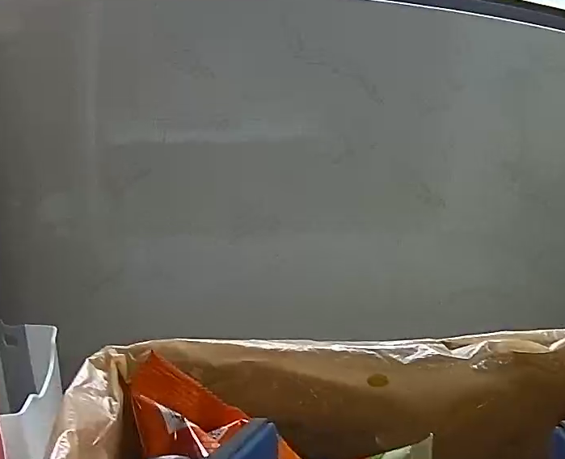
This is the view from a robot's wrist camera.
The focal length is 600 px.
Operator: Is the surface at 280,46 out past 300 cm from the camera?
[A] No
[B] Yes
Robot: A
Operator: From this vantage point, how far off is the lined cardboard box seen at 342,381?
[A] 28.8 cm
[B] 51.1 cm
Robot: A
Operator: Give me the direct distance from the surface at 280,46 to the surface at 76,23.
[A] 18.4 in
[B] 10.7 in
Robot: A
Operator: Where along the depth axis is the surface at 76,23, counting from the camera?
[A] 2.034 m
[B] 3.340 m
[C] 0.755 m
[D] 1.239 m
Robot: D
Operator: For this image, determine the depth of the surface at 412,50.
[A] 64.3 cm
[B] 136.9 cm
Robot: B
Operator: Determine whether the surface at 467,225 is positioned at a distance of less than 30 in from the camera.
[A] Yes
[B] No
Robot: B
